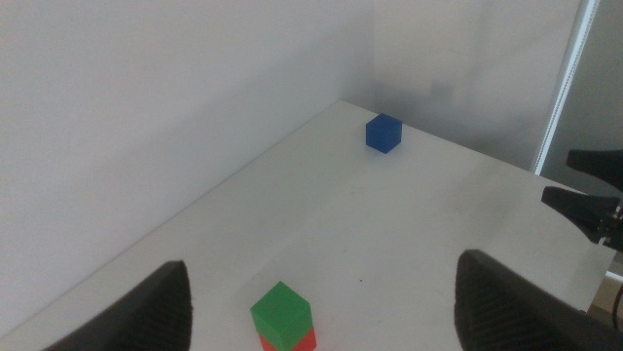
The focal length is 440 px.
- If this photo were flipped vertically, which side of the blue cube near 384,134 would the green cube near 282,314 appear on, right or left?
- left
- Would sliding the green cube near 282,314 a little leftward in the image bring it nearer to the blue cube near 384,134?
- no
